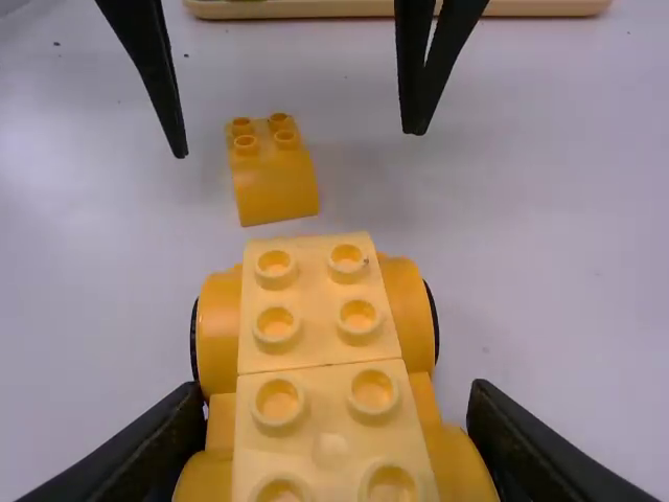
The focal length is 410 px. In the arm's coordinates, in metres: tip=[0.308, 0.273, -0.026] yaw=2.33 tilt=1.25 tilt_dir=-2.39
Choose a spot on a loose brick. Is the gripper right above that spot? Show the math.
Loose brick: pixel (274, 188)
Spot straight below the gripper: (338, 406)
Error right in the image ≈ -0.024 m
Error up in the image ≈ 0.089 m
Image right, in the arm's axes = (cos(yaw), sin(yaw)) = (cos(2.33), sin(2.33)) = (-0.688, 0.725)
Image up, in the arm's axes = (-sin(yaw), cos(yaw)) = (-0.725, -0.688)
Move = error right × image right + error up × image up = -0.024 × (-0.688, 0.725) + 0.089 × (-0.725, -0.688) = (-0.048, -0.079) m
Goal = tip + move = (0.308, 0.273) + (-0.048, -0.079) = (0.260, 0.194) m
Length of the move = √((-0.048)² + (-0.079)²) = 0.092 m
Lined up (within 0.02 m)? 0.092 ≥ 0.02, so no
